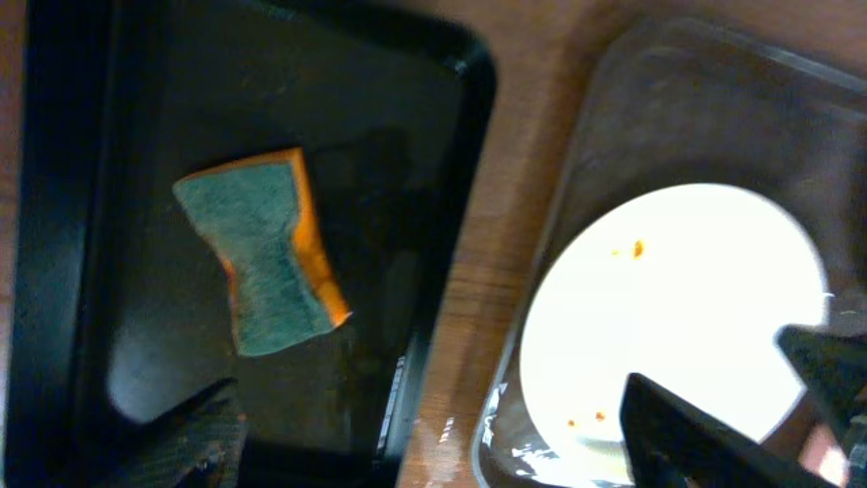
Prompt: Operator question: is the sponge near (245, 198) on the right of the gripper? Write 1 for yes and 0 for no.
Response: 0

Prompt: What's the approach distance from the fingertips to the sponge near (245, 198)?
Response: 0.119 metres

